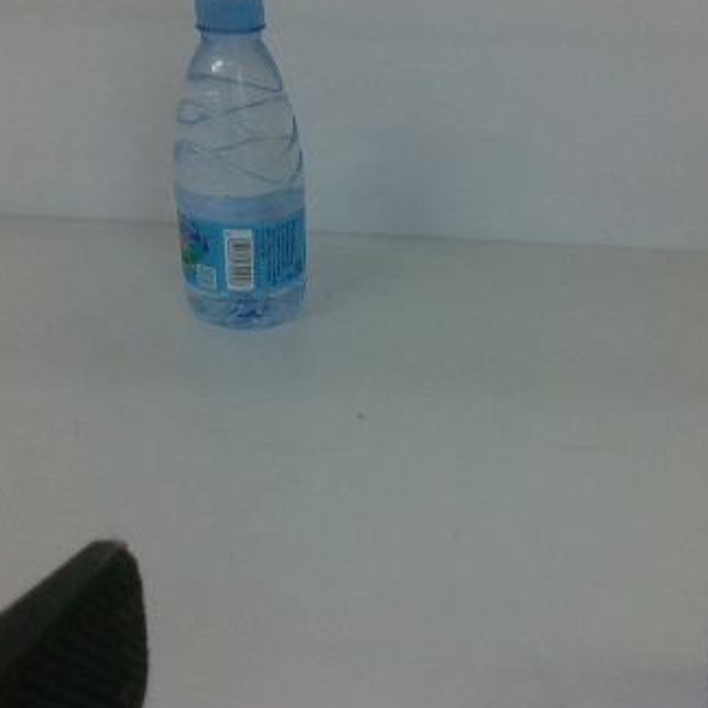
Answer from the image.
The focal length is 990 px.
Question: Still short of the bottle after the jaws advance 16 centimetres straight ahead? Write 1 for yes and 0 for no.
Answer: 1

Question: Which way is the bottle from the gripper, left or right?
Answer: left

